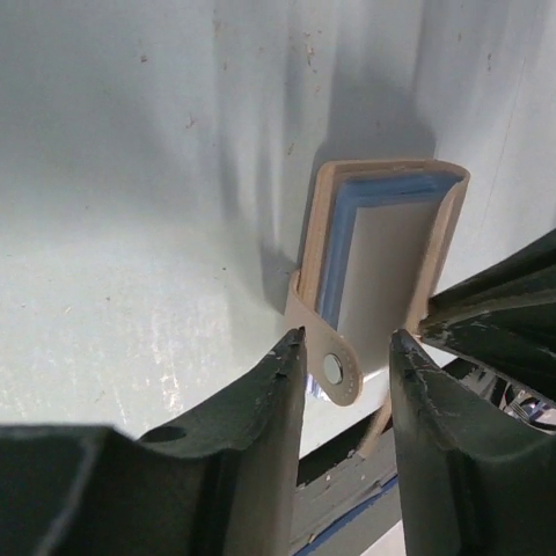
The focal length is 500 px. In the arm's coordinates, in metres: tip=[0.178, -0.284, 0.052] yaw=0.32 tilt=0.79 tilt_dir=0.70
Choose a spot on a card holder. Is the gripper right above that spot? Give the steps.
Card holder: at (385, 207)
Going straight down, the gripper lands at: (260, 280)
Gap right in the image ≈ 0.052 m
Gap up in the image ≈ 0.013 m
Image right, in the arm's axes = (cos(yaw), sin(yaw)) = (cos(0.32), sin(0.32)) = (0.949, 0.315)
Image up, in the arm's axes = (-sin(yaw), cos(yaw)) = (-0.315, 0.949)
Move = gap right · image right + gap up · image up = 0.052 · (0.949, 0.315) + 0.013 · (-0.315, 0.949) = (0.045, 0.029) m
Target = tip + move = (0.178, -0.284) + (0.045, 0.029) = (0.223, -0.255) m
Distance to move = √(0.045² + 0.029²) = 0.054 m
Lined up (within 0.02 m)? 0.054 ≥ 0.02, so no
